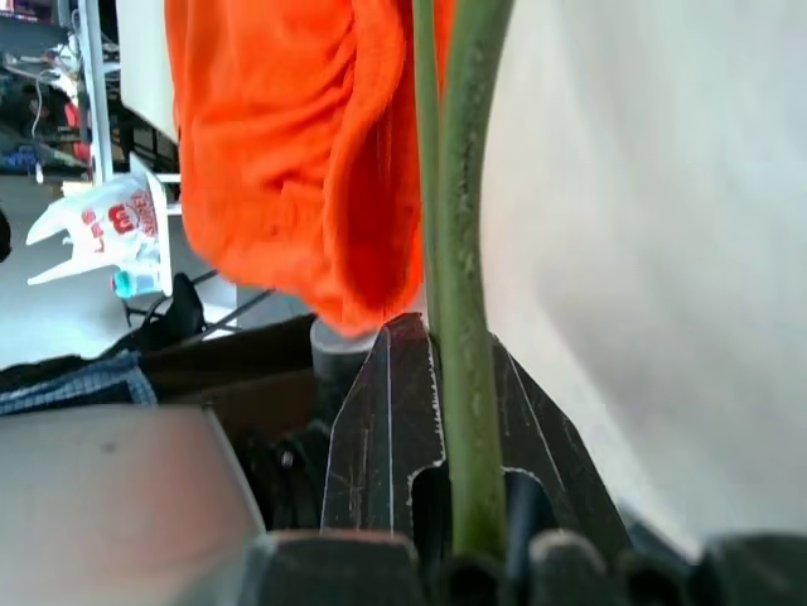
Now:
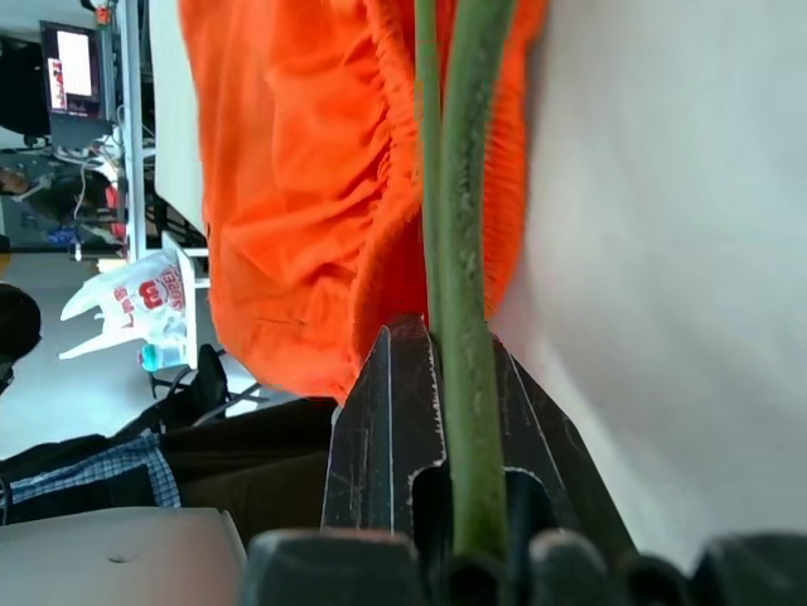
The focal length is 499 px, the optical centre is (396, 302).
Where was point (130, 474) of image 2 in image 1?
[110, 389]
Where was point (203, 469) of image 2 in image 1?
[183, 386]
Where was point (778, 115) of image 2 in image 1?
out of view
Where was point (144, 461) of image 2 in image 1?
[124, 378]
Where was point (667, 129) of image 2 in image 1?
out of view
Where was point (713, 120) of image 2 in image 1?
out of view
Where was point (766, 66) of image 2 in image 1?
out of view
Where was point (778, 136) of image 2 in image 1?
out of view
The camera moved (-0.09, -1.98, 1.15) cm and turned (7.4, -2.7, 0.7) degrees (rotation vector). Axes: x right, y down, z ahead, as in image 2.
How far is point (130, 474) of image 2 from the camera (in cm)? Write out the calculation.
Same point in image 1: (110, 389)
Lens distortion: small
Without the rotation = (110, 389) rotated by (-7.4, 2.7, -0.7) degrees = (134, 458)
Disparity in y = 458 − 474 = -16 px
Pixels from centre = 458 − 302 = 156 px
Depth = (focal length × move down − pixels from centre × move ahead) ÷ disparity = (499 × (-1.98) − 156 × 1.15) ÷ (-16) = (-988.02 − 179.4) ÷ (-16) = -1167.42 ÷ (-16) = 73.0 cm
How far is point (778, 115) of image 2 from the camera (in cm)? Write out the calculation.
Same point in image 1: out of view, so can't triangulate
Depth ≈ 8.0 cm
